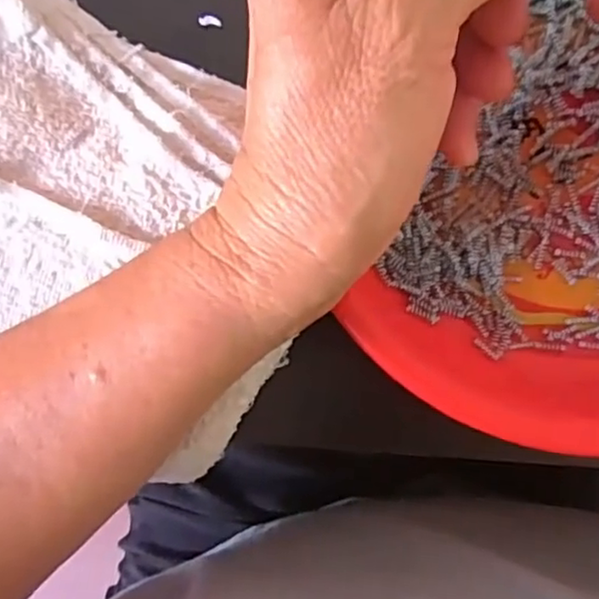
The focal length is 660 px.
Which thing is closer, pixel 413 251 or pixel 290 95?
pixel 290 95

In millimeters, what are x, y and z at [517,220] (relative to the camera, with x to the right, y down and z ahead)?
(84, -30, 252)

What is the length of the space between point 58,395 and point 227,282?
6.1 centimetres

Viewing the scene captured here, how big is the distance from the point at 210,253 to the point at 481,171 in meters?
0.125

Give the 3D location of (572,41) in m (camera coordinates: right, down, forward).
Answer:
(0.105, -0.099, 0.255)

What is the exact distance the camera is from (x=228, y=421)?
24.7 centimetres

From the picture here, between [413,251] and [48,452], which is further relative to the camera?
[413,251]

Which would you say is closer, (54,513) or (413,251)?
(54,513)

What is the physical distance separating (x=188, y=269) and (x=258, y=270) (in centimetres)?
2.0

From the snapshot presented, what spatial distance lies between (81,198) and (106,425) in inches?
3.95

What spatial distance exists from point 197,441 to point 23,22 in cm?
17.4

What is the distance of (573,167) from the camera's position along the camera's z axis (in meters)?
0.254

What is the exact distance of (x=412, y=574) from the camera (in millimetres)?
259

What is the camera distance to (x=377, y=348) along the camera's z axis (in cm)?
23.7

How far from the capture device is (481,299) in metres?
0.253

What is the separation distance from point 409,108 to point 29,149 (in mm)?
164

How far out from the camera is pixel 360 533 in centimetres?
30.6

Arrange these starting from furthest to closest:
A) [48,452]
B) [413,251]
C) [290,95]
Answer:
[413,251] → [48,452] → [290,95]

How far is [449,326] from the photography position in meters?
0.250

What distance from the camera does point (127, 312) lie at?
0.187 meters

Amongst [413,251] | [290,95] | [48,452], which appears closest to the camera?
[290,95]

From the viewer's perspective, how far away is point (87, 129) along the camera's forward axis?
26.1 cm

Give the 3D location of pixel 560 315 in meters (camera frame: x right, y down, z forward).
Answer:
(0.101, 0.007, 0.252)
